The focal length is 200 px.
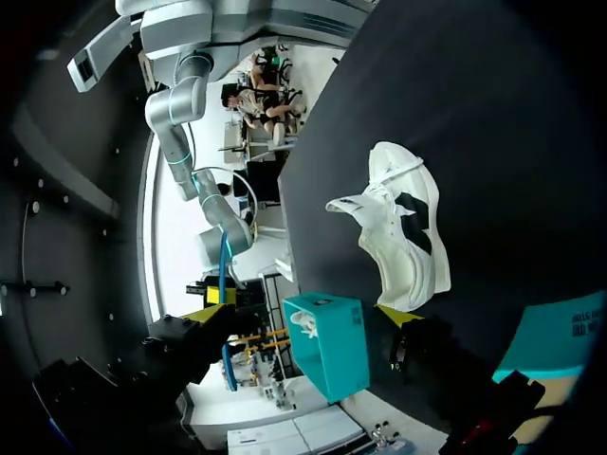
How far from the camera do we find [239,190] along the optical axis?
2027 mm

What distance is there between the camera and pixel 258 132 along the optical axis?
3.16 m

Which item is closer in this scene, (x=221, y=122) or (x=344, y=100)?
(x=344, y=100)

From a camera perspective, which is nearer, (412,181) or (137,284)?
(412,181)

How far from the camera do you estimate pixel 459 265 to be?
233 millimetres

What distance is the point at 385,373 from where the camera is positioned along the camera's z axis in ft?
1.31

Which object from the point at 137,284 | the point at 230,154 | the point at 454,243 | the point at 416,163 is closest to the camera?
the point at 454,243

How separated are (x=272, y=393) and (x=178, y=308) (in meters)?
2.14

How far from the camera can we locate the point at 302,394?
2.26 m

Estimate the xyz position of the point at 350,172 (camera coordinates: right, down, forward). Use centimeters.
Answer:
(12.6, -15.6, 49.0)

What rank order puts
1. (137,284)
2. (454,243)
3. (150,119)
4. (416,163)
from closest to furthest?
1. (454,243)
2. (416,163)
3. (150,119)
4. (137,284)

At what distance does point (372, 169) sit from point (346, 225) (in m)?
0.23

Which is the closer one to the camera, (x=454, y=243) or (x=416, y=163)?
(x=454, y=243)

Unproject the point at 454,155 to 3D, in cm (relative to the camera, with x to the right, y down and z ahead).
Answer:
(22.8, -11.4, 21.7)

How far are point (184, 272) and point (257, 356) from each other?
71.48 inches

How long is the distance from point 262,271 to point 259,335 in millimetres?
1112

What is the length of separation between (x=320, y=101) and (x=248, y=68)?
12.140 feet

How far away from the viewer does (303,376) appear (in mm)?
2343

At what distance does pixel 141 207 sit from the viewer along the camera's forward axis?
245.8 cm

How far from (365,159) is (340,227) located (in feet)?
0.70

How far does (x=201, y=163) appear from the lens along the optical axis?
3.22 metres

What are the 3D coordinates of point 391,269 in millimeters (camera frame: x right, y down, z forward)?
(136, 57, 280)

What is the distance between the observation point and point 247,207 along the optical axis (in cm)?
316.6
